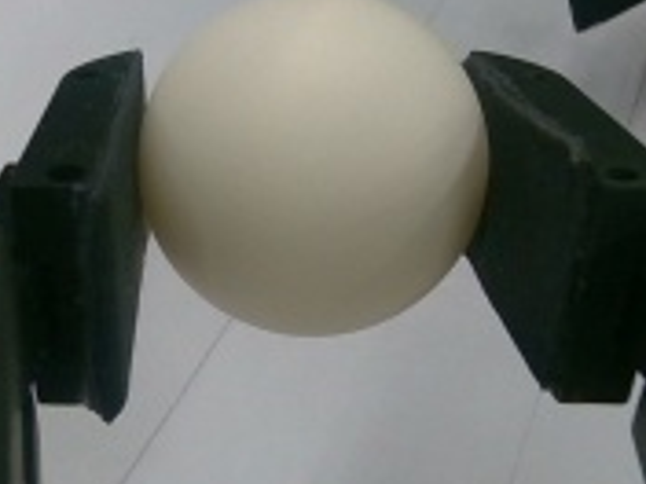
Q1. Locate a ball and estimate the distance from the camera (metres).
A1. (313,163), 0.089 m

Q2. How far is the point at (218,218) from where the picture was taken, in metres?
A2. 0.092

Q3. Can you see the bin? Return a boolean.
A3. false

